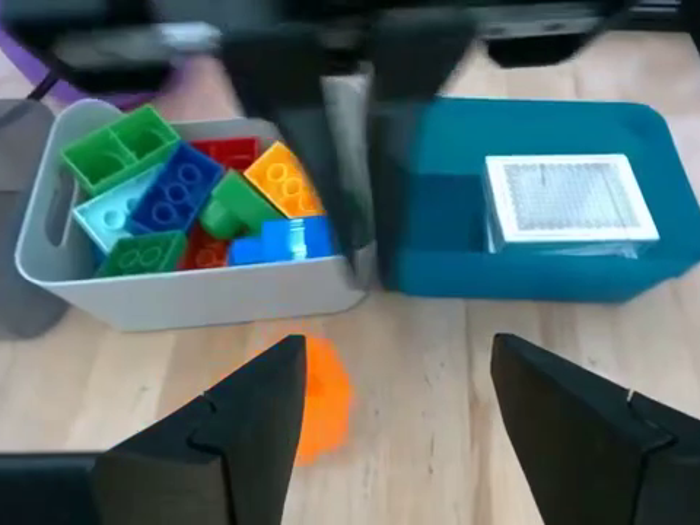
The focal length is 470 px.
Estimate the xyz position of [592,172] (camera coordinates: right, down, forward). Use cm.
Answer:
(15.2, -5.6, 29.3)

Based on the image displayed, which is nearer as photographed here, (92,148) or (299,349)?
(299,349)

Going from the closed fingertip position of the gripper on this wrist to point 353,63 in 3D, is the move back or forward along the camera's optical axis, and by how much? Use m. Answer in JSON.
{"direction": "forward", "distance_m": 0.043}

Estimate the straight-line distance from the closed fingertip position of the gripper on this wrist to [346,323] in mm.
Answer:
201

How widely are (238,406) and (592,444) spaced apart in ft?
0.172

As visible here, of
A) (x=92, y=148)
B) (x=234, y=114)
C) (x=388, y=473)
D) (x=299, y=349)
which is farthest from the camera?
(x=234, y=114)

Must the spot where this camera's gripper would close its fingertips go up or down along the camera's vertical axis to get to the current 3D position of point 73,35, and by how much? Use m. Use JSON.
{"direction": "up", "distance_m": 0.083}

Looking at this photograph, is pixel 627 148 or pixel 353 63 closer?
pixel 353 63

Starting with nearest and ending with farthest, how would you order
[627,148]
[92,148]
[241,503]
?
1. [241,503]
2. [92,148]
3. [627,148]

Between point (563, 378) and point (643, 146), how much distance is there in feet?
0.985

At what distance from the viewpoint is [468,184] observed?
1.192ft

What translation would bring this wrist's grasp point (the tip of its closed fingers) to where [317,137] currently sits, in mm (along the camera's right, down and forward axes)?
(-21, -59, 38)

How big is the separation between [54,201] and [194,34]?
0.630 feet

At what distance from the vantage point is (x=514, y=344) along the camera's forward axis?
96 mm

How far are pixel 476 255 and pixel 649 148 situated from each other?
155 mm

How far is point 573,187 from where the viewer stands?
0.288 meters

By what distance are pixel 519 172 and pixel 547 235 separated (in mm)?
47

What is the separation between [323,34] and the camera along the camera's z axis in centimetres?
14.2

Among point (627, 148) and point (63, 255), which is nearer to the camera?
point (63, 255)

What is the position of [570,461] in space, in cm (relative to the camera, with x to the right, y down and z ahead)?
(3.5, 3.2, 7.4)

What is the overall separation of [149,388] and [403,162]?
22.4 cm

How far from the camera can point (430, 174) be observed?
14.51 inches

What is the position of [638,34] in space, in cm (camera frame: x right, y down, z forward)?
(28.2, -22.3, 45.8)

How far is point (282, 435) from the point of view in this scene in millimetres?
83

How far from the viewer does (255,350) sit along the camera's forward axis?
0.301m

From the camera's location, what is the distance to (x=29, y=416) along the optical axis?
282 mm

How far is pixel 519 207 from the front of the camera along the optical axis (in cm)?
28.1
